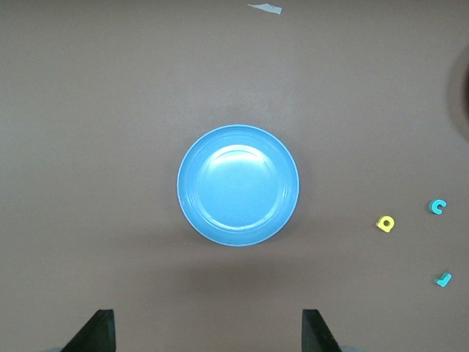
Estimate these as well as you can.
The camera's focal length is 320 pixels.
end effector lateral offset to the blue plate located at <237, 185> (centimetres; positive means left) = -2.4
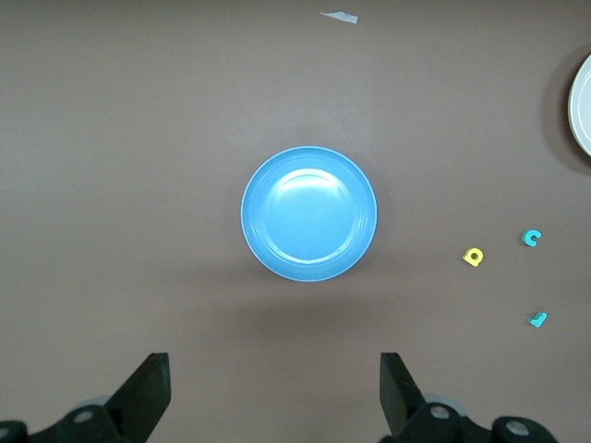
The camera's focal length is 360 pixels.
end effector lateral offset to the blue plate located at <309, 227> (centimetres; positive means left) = -2.7
